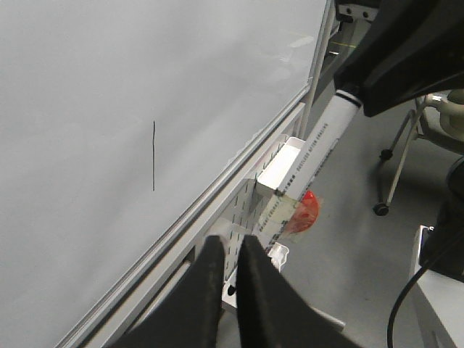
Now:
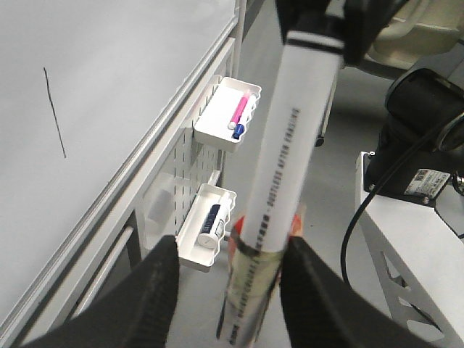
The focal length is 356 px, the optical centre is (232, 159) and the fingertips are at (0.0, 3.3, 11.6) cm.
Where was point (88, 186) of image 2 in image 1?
[163, 218]
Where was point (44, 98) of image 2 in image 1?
[149, 144]
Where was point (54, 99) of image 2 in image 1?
[156, 145]
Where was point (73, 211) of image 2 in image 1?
[148, 237]
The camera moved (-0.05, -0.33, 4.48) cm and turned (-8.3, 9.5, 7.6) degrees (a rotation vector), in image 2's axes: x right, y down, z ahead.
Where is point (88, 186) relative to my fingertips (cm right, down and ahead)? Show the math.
Same point in image 1: (163, 218)
Lens distortion: small
With the camera's turn undone = (163, 218) rotated by (8.3, -9.5, -7.6) degrees = (106, 180)
Parallax in x = 106 - 88 = 18 px
Pixels from centre = 106 - 232 = -126 px
Depth = (focal length * move right - pixels from centre * move ahead) / parallax = (356 * (-0.05) - (-126) * 4.48) / 18 = (-17.8 - (-564.48)) / 18 = 546.68 / 18 = 30.4 cm
Right of the camera = (x - centre x) * depth / focal length = (88 - 232) * 30.4 / 356 = -12.3 cm
Down from the camera = (y - centre y) * depth / focal length = (186 - 159) * 30.4 / 356 = 2.3 cm
Offset = (right, down, depth) - fingertips = (-12.3, 2.3, 30.4) - (0.0, 3.3, 11.6) = (-12.3, -1.0, 18.8) cm
Would closing now pinch that exact spot? no
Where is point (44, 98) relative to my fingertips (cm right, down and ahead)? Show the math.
Same point in image 1: (149, 144)
Lens distortion: small, but there's too little parallax to triangulate reliably
Depth by eye ≈ 22.5 cm
Right of the camera ≈ -11.7 cm
Down from the camera ≈ -3.8 cm
Offset = (right, down, depth) - fingertips = (-11.7, -3.8, 22.5) - (0.0, 3.3, 11.6) = (-11.7, -7.1, 10.9) cm
Would closing now pinch that exact spot? no
